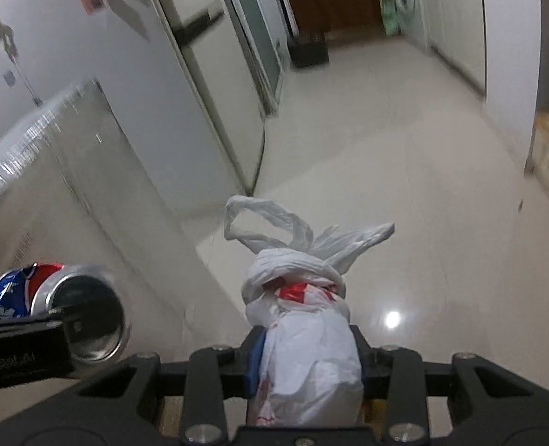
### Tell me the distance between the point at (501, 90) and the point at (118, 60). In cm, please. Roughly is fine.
~137 centimeters

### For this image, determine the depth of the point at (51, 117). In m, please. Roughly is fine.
~0.35 meters

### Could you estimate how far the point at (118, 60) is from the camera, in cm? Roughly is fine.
~93 centimeters

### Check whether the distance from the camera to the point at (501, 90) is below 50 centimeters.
no

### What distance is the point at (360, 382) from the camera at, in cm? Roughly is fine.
~9 centimeters

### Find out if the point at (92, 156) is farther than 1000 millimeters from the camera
no

